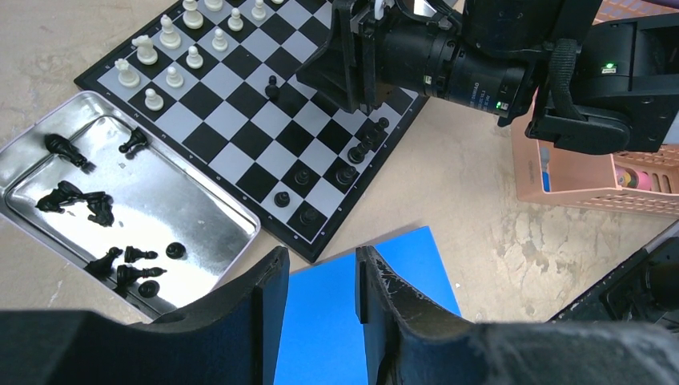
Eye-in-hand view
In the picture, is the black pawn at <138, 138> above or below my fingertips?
above
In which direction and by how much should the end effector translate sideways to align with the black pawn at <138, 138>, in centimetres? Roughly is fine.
left 19cm
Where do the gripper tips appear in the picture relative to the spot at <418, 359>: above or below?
above
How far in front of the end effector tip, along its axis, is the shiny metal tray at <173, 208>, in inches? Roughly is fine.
5in
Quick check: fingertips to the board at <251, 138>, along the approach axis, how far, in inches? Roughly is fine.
8in
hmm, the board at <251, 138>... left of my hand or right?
left
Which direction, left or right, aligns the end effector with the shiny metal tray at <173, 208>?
left
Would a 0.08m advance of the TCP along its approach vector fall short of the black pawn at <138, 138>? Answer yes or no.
yes
